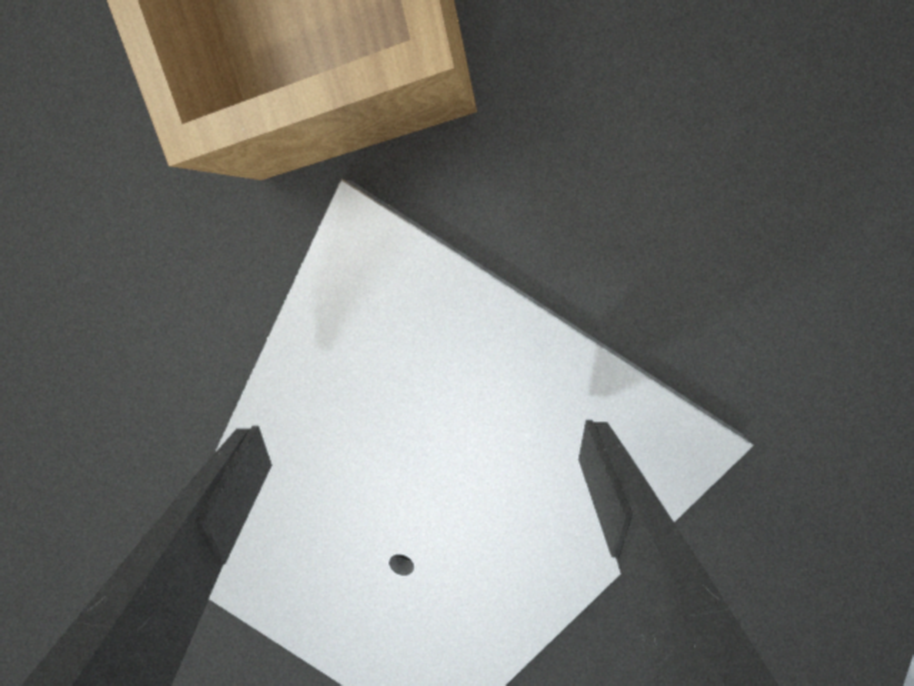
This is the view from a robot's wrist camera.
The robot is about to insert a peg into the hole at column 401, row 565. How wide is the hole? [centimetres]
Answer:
1.1
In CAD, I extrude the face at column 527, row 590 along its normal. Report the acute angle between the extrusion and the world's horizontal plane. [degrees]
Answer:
90
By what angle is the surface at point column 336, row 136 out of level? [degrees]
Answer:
90
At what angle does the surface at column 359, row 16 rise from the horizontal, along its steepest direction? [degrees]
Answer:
0
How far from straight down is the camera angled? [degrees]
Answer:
19
